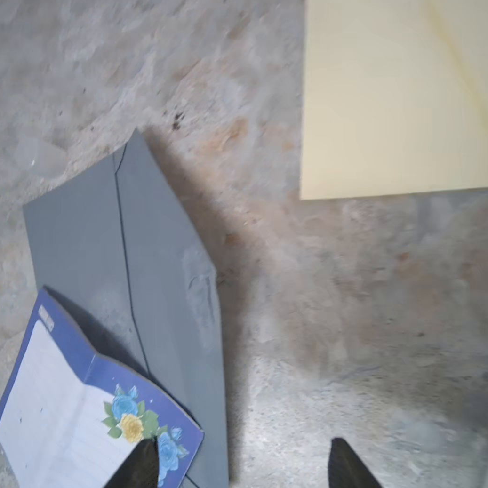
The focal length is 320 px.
**If a reach ended at the grey envelope instead of the pale yellow paper rectangle, which way must the arm go to fix it, left or right?
A. right B. left**
A.

**Tap the grey envelope on its side nearest the pale yellow paper rectangle. Does it scoot left or right as the camera sees it?
A. right B. left**
B.

**Ranking the objects by how close they appear to the image's bottom edge, closest first, does the grey envelope rank above the pale yellow paper rectangle?
A. yes B. no**
A.

